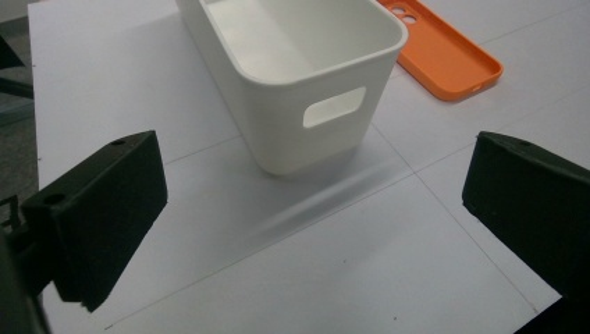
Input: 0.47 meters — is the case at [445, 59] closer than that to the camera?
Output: Yep
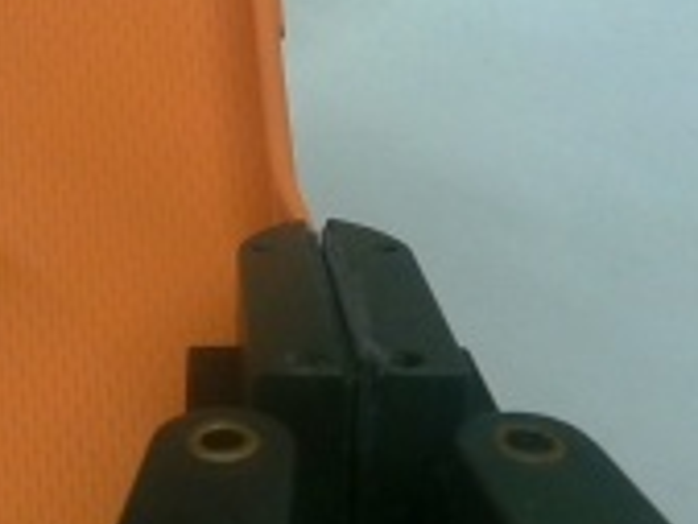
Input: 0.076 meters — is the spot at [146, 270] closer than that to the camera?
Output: Nope
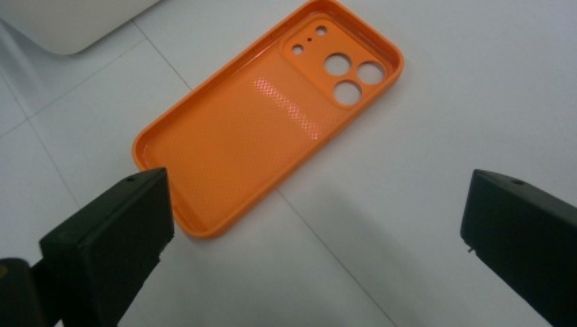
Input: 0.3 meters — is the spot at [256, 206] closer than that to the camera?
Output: Yep
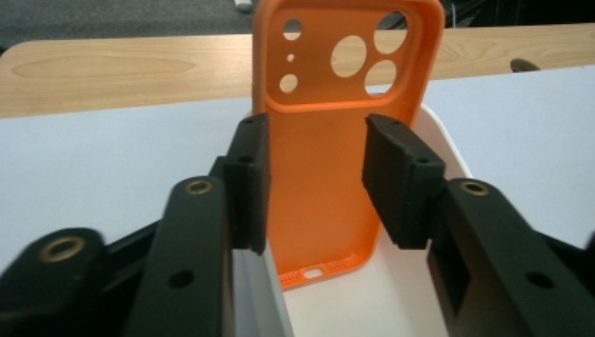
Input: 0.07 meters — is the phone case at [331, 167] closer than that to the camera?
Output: Nope
